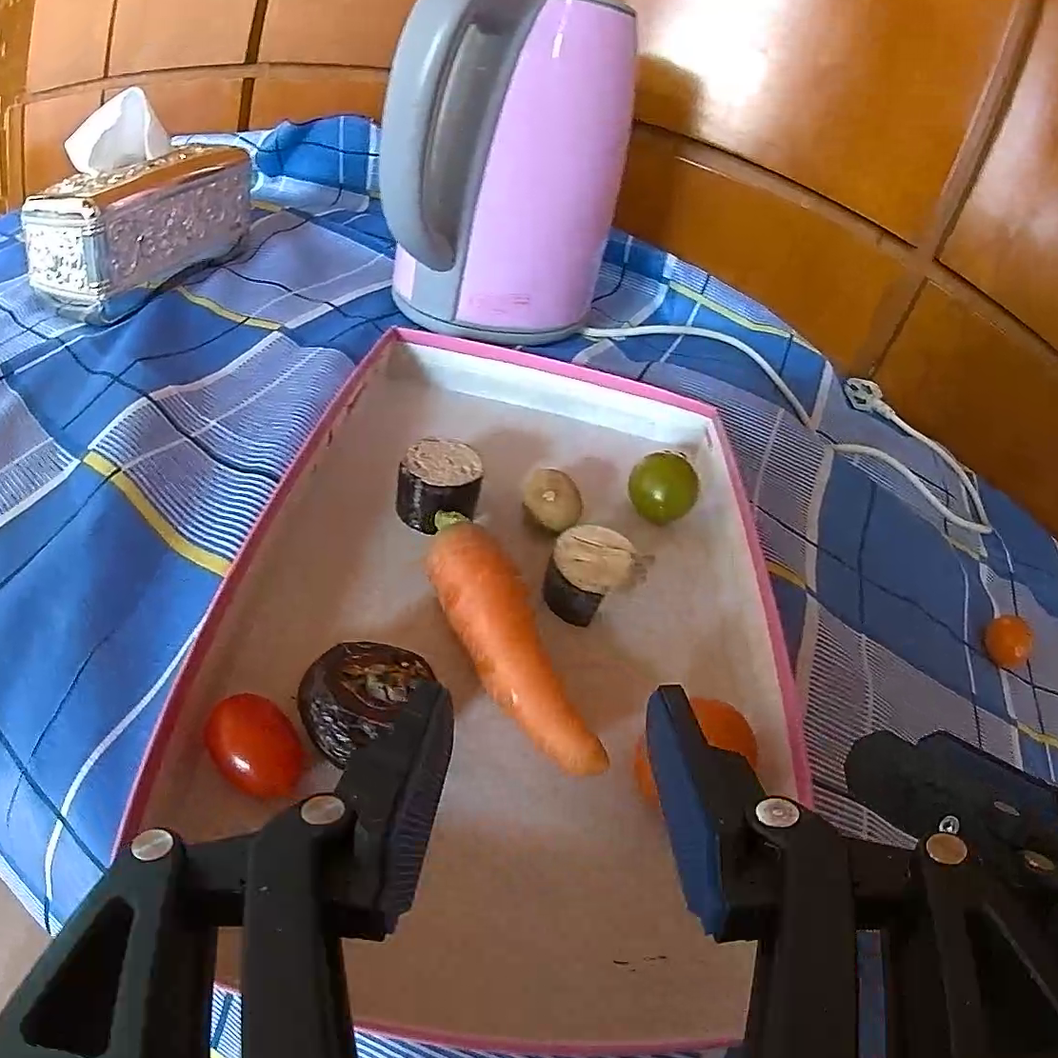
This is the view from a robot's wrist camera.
Which would a vertical shutter slit moving right-to-left across the frame expose last, the pink kettle or the red tomato located at (253, 743)?
[A] the red tomato
[B] the pink kettle
Answer: A
Which of the green fruit located at (666, 485) or the red tomato located at (253, 743) would a ball rolled straight from the camera at constant speed hit first, if aimed at each in turn?
[A] the red tomato
[B] the green fruit
Answer: A
In a horizontally flipped copy of this photo, is the green fruit located at (666, 485) to the right or left of the red tomato located at (253, 743)?
[A] left
[B] right
Answer: A
